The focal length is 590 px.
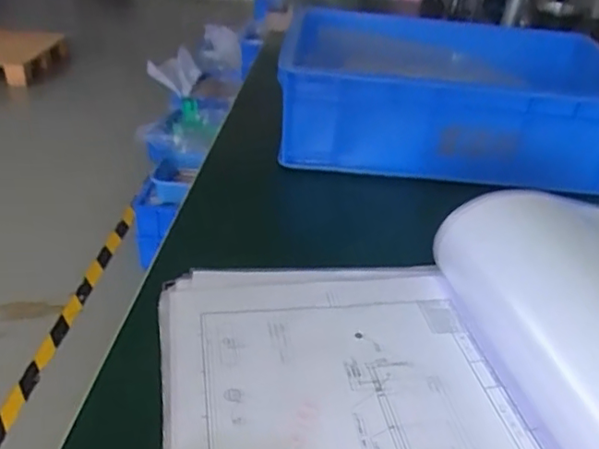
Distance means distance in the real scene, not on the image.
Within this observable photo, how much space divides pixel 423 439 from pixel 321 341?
90 millimetres

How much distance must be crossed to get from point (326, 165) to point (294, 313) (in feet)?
0.757

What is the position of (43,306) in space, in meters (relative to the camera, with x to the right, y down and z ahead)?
(-0.580, 0.187, 1.362)

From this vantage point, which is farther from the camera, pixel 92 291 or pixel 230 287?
pixel 92 291

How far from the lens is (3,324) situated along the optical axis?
1.310 metres

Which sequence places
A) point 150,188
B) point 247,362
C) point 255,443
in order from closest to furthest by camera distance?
point 255,443
point 247,362
point 150,188

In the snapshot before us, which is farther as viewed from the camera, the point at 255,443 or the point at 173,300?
the point at 173,300

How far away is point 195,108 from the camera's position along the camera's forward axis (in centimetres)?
173.8

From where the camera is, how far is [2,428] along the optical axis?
1.133m

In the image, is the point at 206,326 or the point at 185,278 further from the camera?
the point at 185,278

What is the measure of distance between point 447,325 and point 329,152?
0.858 ft

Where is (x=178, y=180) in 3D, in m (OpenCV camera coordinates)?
(-0.292, -0.107, 1.440)

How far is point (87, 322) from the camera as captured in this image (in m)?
1.338

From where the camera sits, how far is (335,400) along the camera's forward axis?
0.344 m

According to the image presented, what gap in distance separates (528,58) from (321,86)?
35.7cm

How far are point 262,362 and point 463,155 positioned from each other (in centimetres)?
34.1

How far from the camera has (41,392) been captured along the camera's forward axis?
3.924 ft

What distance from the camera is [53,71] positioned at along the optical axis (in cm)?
159.5

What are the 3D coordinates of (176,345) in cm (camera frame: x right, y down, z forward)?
(-7.7, 7.6, 37.1)

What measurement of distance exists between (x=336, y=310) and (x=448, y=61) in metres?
0.449

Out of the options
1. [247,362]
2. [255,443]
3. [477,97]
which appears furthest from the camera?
[477,97]

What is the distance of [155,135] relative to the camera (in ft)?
5.779
